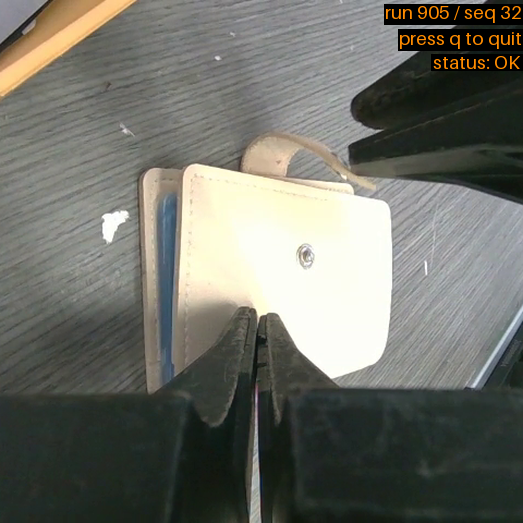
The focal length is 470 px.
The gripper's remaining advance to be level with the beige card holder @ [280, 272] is 0.02 m.
